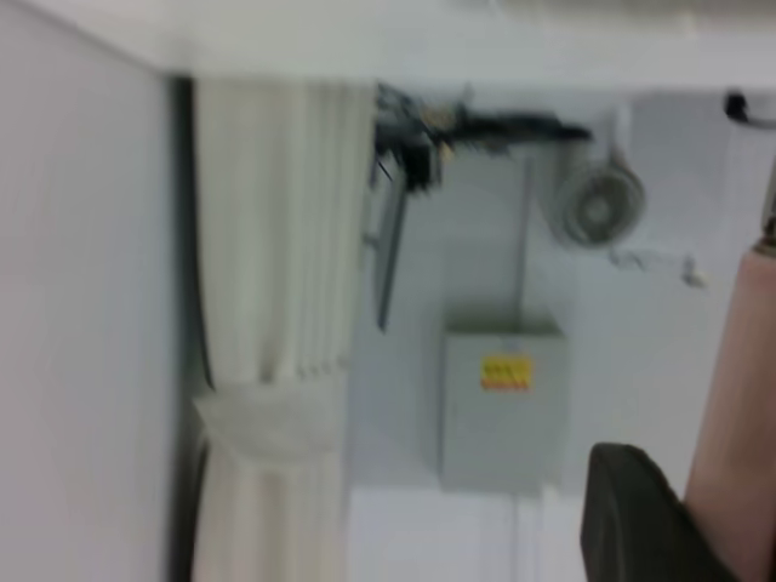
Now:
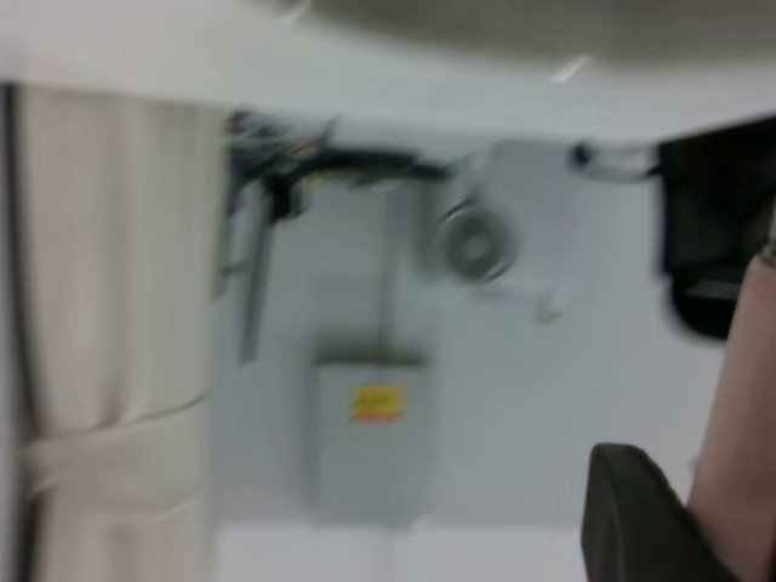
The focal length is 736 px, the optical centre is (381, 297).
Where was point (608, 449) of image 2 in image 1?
on the gripper
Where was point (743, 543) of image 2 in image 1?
on the gripper
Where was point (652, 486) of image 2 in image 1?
on the gripper
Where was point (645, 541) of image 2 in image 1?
on the gripper
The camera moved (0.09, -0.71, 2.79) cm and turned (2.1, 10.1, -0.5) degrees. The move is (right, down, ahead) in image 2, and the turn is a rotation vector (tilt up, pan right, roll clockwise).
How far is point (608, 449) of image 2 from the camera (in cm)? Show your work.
In image 1: it moves with the camera, so can't triangulate
Depth by eye ≈ 12.2 cm
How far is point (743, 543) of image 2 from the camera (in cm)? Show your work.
In image 1: it moves with the camera, so can't triangulate
Depth by eye ≈ 11.4 cm
